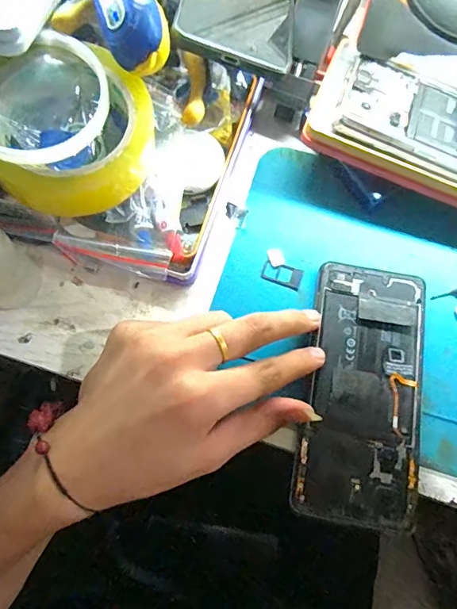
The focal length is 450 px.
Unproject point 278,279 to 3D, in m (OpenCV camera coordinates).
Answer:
(0.035, -0.017, 0.312)

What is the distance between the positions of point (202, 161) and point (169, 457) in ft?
0.67

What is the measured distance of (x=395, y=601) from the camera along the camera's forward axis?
1.02 meters

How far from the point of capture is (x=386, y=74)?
1.087 feet

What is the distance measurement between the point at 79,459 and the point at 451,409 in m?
0.23

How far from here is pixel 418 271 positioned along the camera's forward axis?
31.5 cm

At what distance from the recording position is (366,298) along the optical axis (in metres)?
0.30

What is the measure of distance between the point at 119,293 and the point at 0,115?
0.13 metres

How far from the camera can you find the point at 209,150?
0.32 meters

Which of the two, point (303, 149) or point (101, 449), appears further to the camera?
point (303, 149)

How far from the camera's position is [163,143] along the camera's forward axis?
30.5 centimetres

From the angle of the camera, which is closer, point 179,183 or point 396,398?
point 396,398

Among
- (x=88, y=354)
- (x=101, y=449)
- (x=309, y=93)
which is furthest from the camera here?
(x=309, y=93)

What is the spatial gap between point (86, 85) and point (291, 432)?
252 mm

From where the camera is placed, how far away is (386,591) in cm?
102.9

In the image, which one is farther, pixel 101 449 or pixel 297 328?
pixel 297 328

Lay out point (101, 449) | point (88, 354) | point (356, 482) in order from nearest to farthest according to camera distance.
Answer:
1. point (101, 449)
2. point (356, 482)
3. point (88, 354)

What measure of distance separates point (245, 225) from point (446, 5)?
0.22 m

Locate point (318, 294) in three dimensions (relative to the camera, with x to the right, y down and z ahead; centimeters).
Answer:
(6.1, -0.7, 30.3)

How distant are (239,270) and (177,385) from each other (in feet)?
0.38

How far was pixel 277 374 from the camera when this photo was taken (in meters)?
0.26

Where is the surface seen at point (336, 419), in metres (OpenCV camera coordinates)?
(0.066, 0.070, 0.274)

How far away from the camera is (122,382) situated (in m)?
0.24
